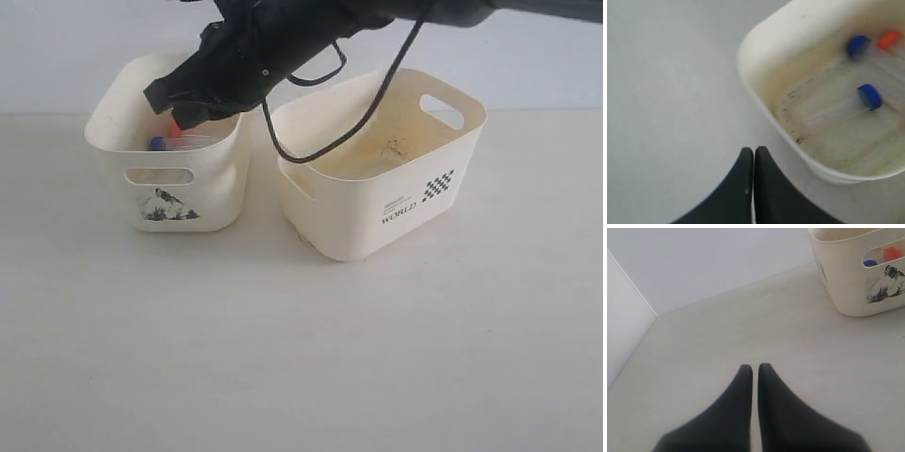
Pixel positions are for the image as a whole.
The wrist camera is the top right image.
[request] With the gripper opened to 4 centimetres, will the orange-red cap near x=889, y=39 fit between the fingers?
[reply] Yes.
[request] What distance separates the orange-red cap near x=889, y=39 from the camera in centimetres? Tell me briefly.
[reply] I'd say 34 centimetres.
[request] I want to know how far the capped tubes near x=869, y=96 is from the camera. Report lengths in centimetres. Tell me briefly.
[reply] Approximately 31 centimetres.
